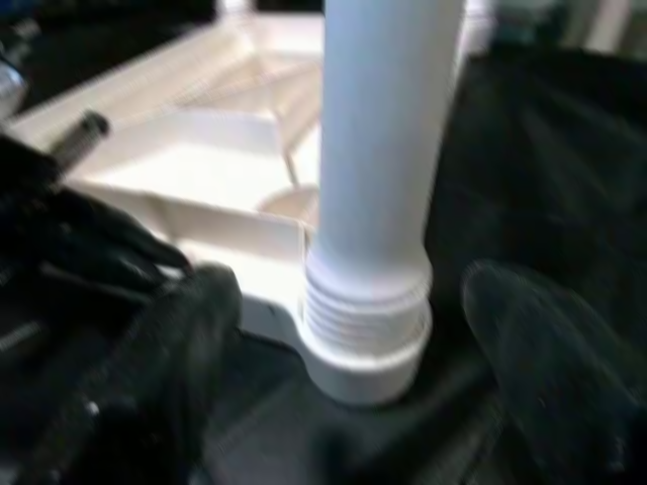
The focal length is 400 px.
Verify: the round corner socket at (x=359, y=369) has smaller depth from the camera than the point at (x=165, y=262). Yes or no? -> yes
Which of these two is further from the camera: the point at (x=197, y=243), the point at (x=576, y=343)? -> the point at (x=197, y=243)
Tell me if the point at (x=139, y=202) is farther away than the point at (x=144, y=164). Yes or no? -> no
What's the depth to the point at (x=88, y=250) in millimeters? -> 203 mm
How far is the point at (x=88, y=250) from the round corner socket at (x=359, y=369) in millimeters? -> 147 mm
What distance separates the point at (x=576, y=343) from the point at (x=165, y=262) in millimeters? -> 205 mm
